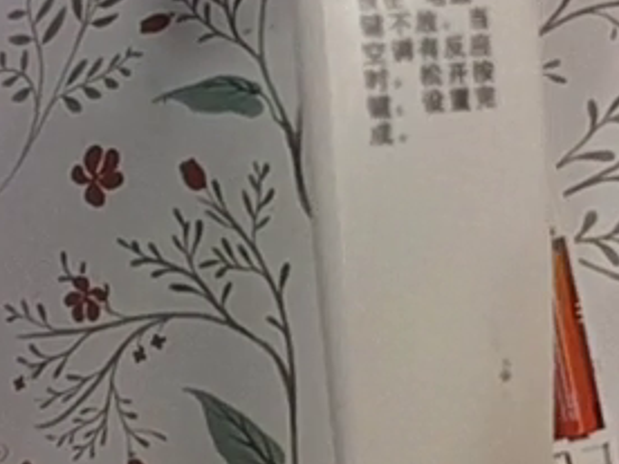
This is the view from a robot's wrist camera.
### Estimate how far from the lens pixel (548, 52) is. Tell me briefly.
7.8 in or so.

### Pixel (229, 435) and pixel (478, 397): which one is nearer to the camera? Tell me briefly.
Pretty sure it's pixel (478, 397).

### Estimate, in the real 3D scene, the distance from pixel (548, 52) to pixel (342, 202). Tell me briefly.
5.4 in or so.

